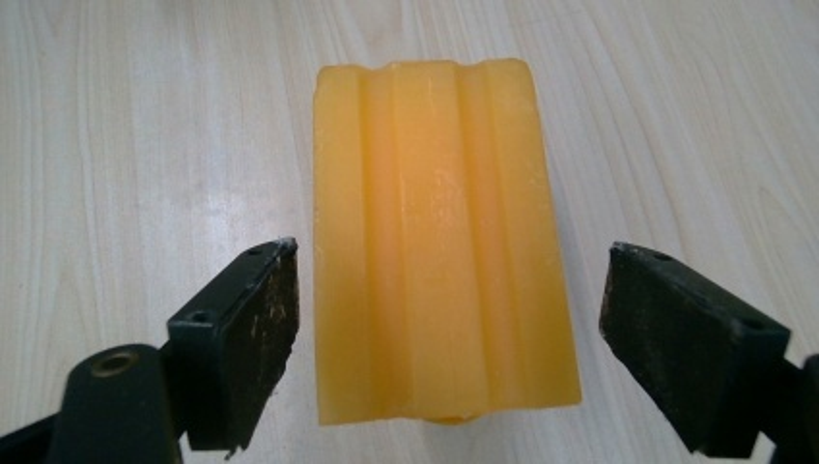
Q1. How long is it, the yellow toy? Give it in cm.
A1. 10.8

Q2. Grasp planning: width of the yellow toy? Give it in cm.
A2. 7.1

